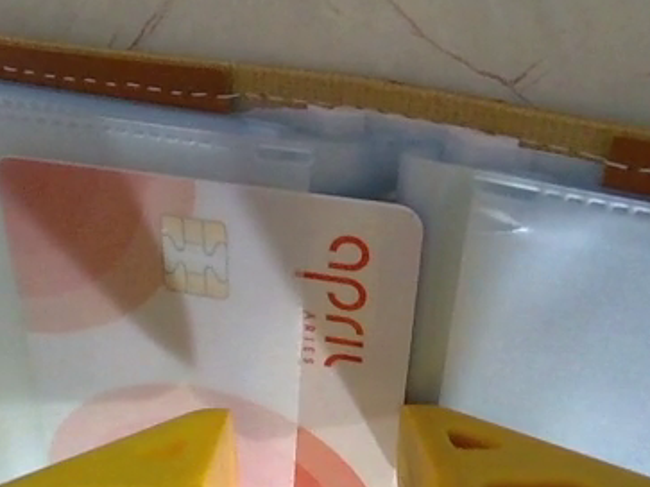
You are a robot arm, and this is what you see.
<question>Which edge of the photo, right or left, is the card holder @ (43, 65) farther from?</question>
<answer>Right.</answer>
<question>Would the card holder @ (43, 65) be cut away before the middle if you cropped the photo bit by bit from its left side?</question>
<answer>Yes.</answer>
